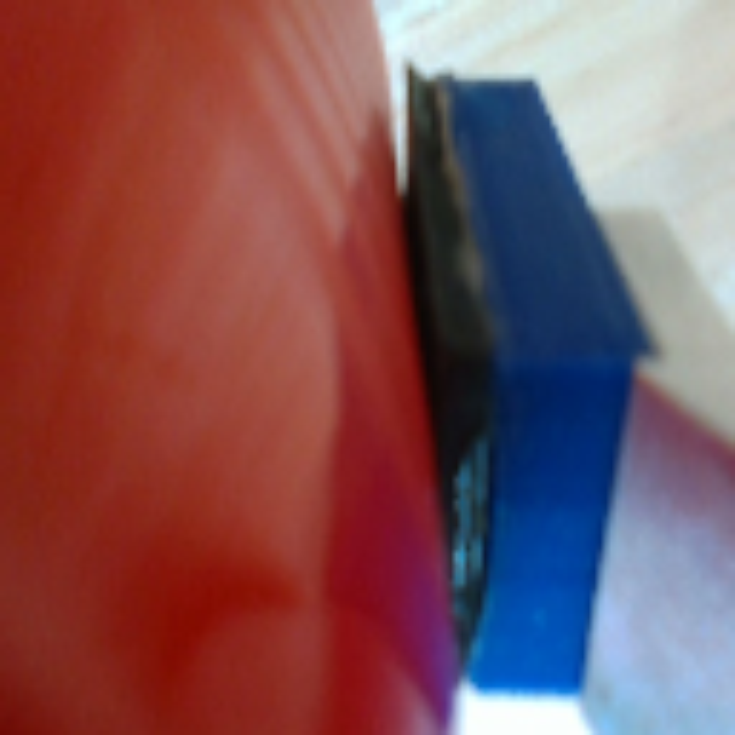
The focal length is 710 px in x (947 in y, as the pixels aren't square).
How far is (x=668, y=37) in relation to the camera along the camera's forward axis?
0.353 meters

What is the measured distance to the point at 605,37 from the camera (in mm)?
346

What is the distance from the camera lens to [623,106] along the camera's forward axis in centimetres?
35.9

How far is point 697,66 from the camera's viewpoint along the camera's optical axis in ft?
1.182

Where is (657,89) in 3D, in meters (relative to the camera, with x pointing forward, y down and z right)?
(0.360, -0.104, 0.145)

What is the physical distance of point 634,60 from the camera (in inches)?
13.87

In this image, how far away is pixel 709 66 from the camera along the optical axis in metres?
0.361

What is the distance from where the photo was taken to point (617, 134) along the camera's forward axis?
36.4cm

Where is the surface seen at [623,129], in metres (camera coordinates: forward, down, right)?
(0.363, -0.090, 0.129)

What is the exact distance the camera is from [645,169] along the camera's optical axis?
37.3 cm

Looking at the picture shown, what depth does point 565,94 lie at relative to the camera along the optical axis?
0.353 m

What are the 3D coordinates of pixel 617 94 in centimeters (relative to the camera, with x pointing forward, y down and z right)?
(35.7, -10.1, 12.4)
